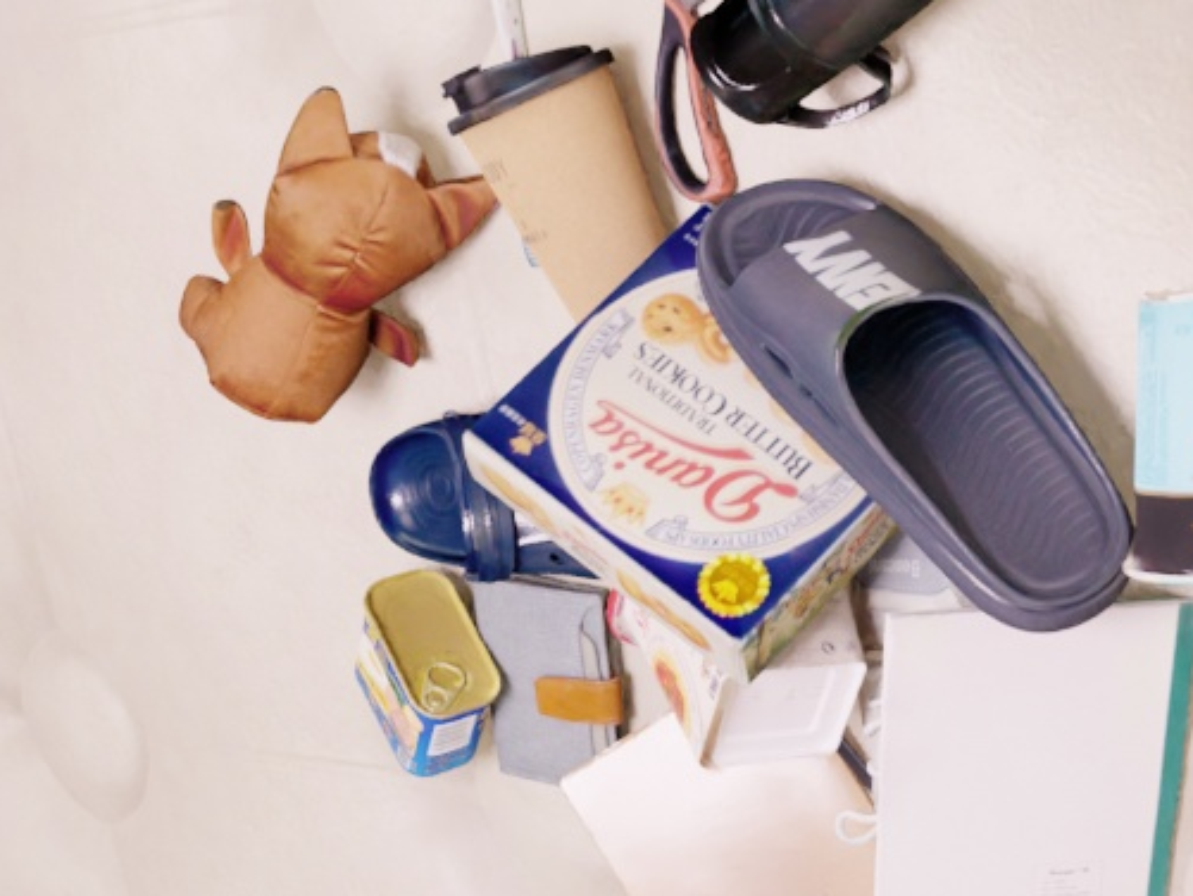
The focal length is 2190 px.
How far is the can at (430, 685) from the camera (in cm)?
132.7
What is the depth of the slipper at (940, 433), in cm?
99.4
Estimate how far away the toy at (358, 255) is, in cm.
124.4
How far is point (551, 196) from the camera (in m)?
1.081
